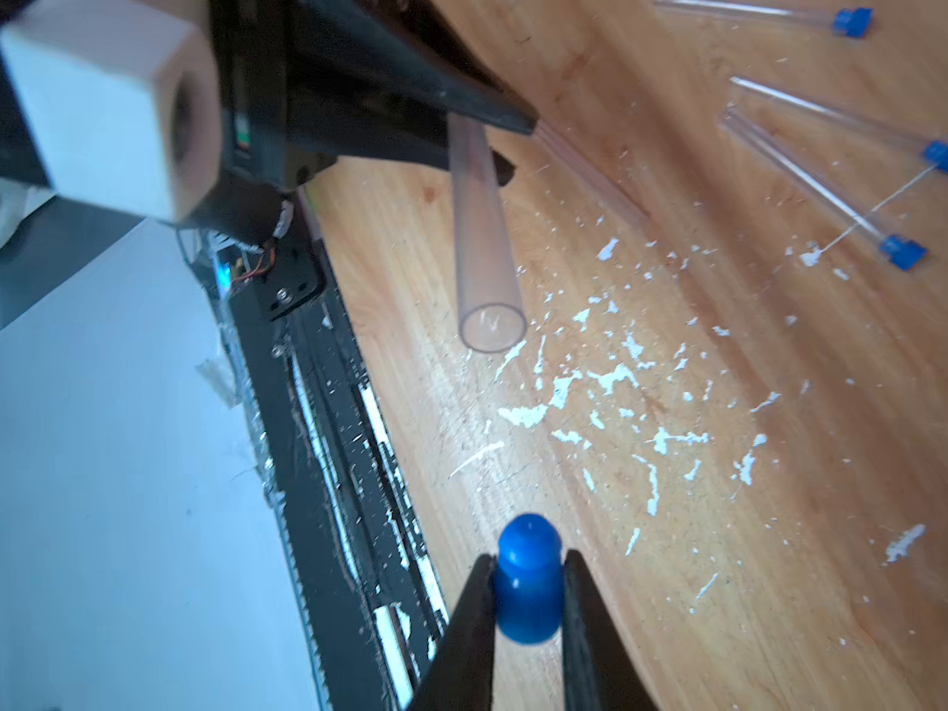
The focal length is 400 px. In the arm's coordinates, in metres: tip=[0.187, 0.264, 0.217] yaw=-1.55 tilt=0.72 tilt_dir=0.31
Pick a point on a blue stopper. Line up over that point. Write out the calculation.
Blue stopper: pixel (528, 577)
Where the gripper would land: (532, 573)
Offset right in the picture ≈ 0.003 m
Offset up in the picture ≈ 0.003 m
Picture right, in the arm's axes = (cos(yaw), sin(yaw)) = (cos(-1.55), sin(-1.55)) = (0.021, -1.000)
Picture up, in the arm's axes = (-sin(yaw), cos(yaw)) = (1.000, 0.021)
Move = offset right × picture right + offset up × picture up = 0.003 × (0.021, -1.000) + 0.003 × (1.000, 0.021) = (0.003, -0.003) m
Goal = tip + move = (0.187, 0.264) + (0.003, -0.003) = (0.190, 0.261) m
Distance to move = √(0.003² + (-0.003)²) = 0.004 m
Already lined up (within 0.02 m)? 0.004 < 0.02, so yes
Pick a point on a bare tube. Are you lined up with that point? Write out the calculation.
Bare tube: pixel (589, 173)
Where the gripper would land: (532, 573)
Offset right in the picture ≈ -0.001 m
Offset up in the picture ≈ 0.234 m
Picture right, in the arm's axes = (cos(yaw), sin(yaw)) = (cos(-1.55), sin(-1.55)) = (0.021, -1.000)
Picture up, in the arm's axes = (-sin(yaw), cos(yaw)) = (1.000, 0.021)
Move = offset right × picture right + offset up × picture up = -0.001 × (0.021, -1.000) + 0.234 × (1.000, 0.021) = (0.234, 0.006) m
Goal = tip + move = (0.187, 0.264) + (0.234, 0.006) = (0.421, 0.270) m
Distance to move = √(0.234² + 0.006²) = 0.234 m
Lined up (within 0.02 m)? 0.234 ≥ 0.02, so no
